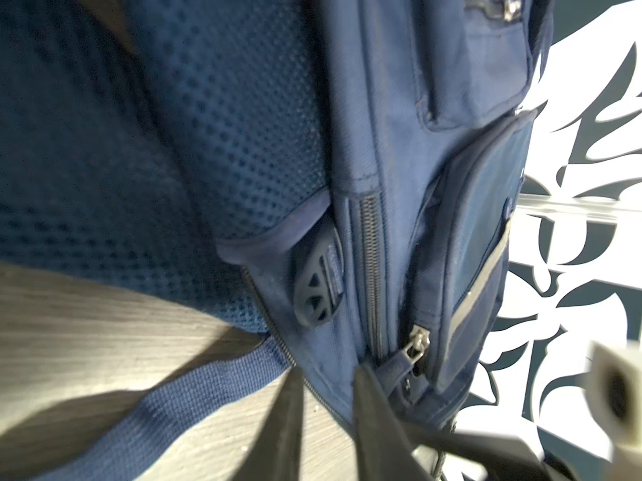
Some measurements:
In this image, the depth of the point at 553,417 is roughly 586 millimetres.
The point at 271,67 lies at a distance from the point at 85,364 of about 102 millimetres.
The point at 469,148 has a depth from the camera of 129 millimetres.
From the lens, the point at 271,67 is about 61 millimetres away.
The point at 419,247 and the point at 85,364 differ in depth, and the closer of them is the point at 85,364.
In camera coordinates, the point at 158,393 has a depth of 105 millimetres.
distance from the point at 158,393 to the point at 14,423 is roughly 37 millimetres
